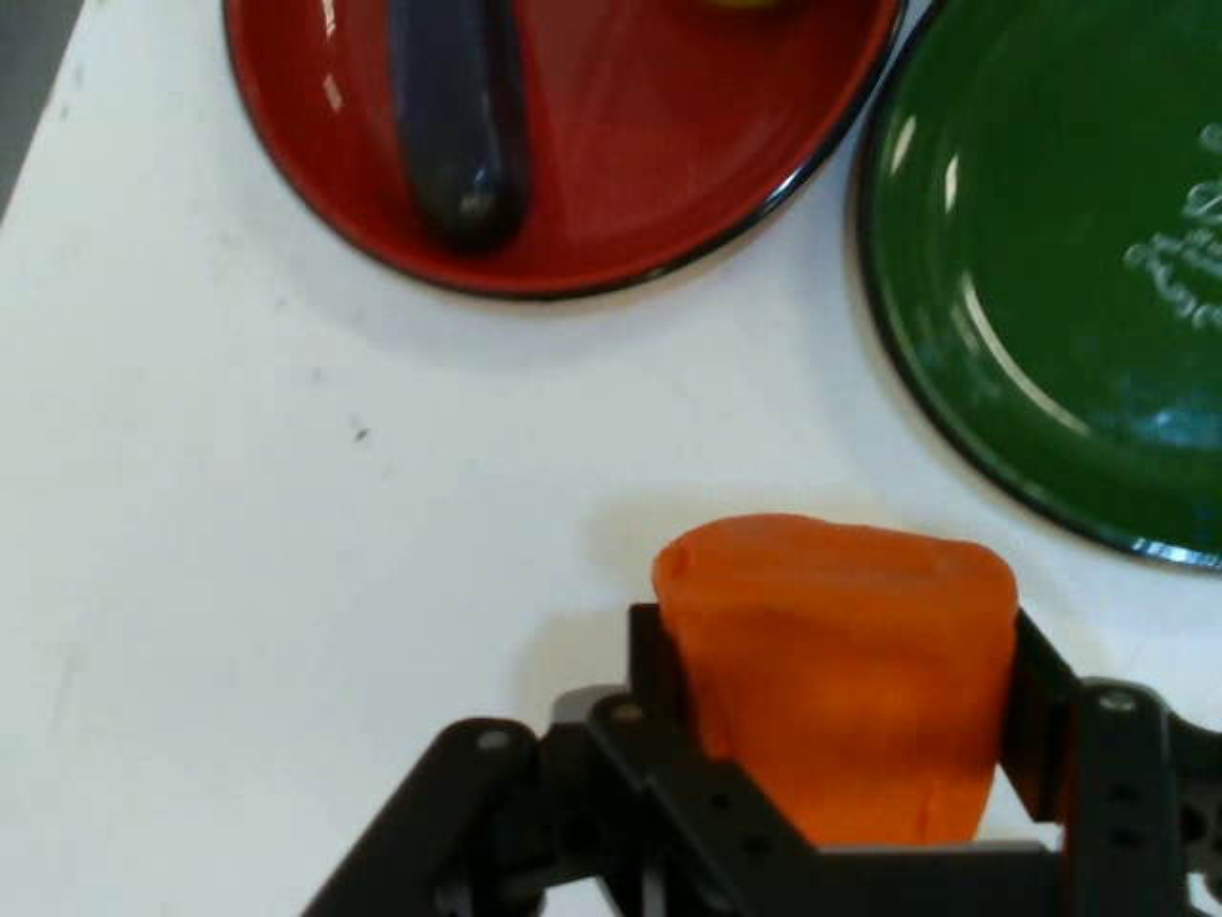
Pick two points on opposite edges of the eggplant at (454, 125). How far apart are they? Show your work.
Physical size ≈ 4.7 cm
Edge pixels: (396, 131), (525, 119)
Size in pixels = sqrt((525 - 396)^2 + (131 - 119)^2) = 130 px
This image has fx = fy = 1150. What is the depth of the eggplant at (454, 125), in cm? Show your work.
Distance from the camera = focal length * physical size / size in pixels = 1150 * 4.7 / 130 = 41.6 cm
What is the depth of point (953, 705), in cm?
15.9
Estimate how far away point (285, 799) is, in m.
0.44
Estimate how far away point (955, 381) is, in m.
0.37
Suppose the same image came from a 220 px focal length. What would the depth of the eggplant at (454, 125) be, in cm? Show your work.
Distance from the camera = focal length * physical size / size in pixels = 220 * 4.7 / 130 = 8.0 cm
